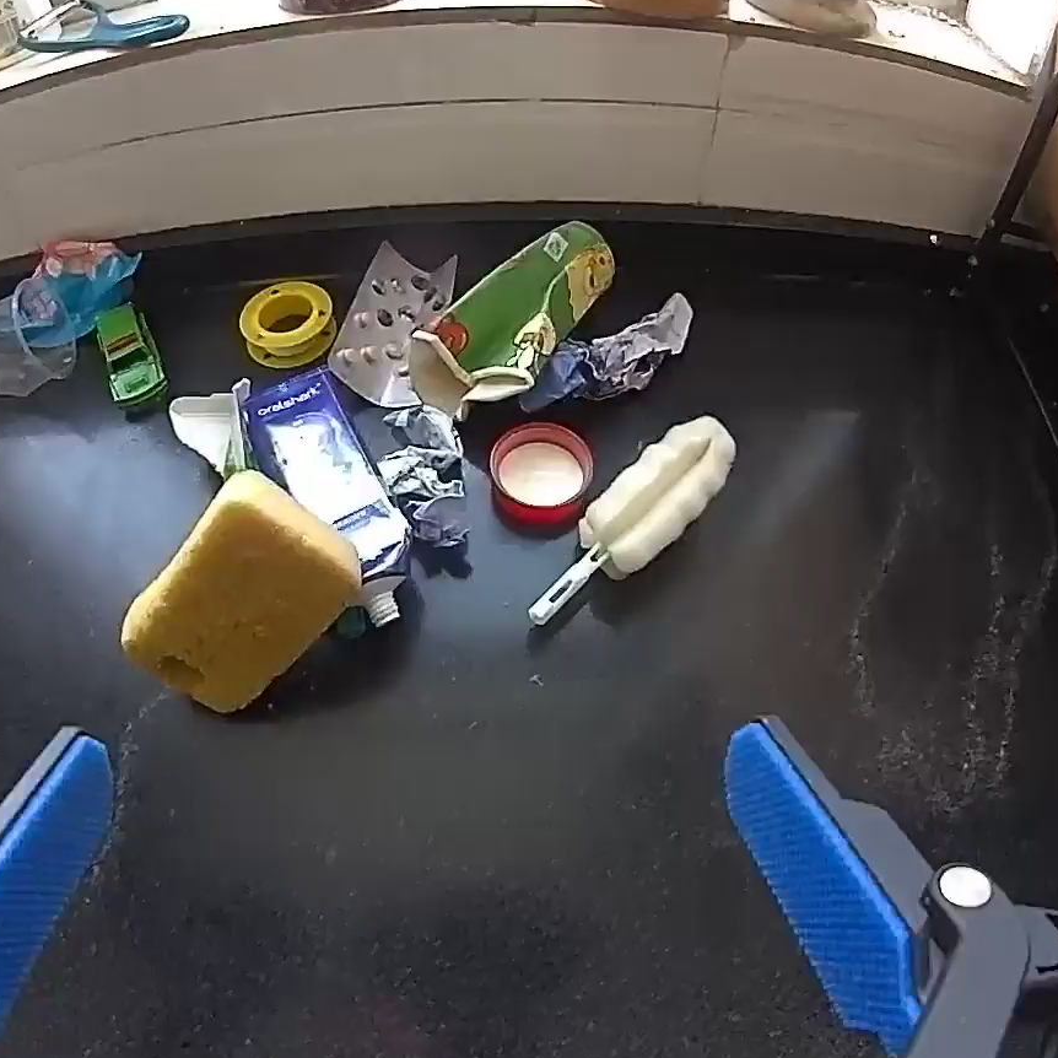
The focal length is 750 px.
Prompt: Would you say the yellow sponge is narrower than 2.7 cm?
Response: no

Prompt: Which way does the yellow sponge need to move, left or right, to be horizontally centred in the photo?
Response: right

